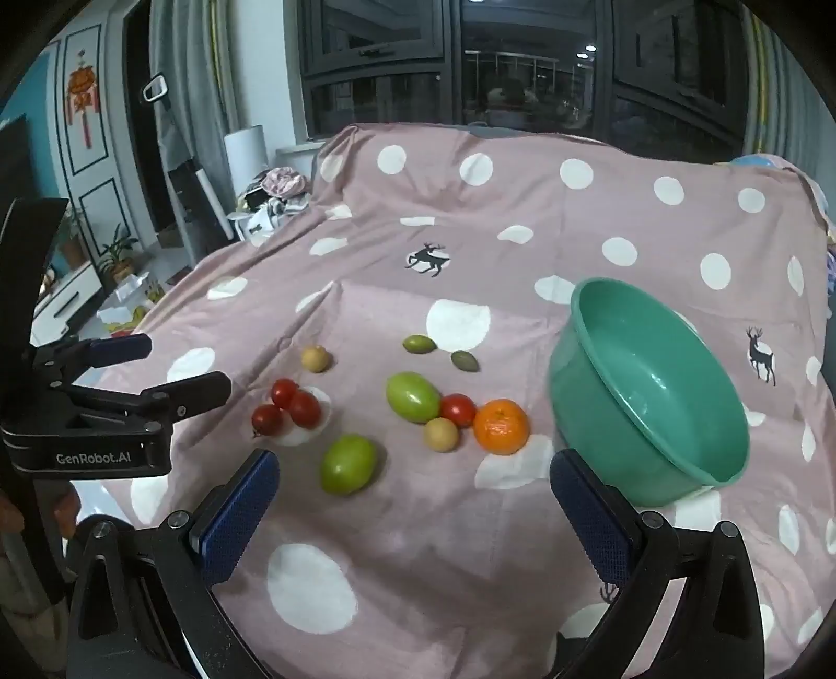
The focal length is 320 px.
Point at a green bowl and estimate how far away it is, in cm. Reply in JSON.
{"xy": [646, 404], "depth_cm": 26.9}
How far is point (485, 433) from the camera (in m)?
0.236
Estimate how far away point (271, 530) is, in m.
0.183
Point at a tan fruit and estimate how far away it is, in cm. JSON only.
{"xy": [439, 432], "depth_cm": 24.5}
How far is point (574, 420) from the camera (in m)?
0.200
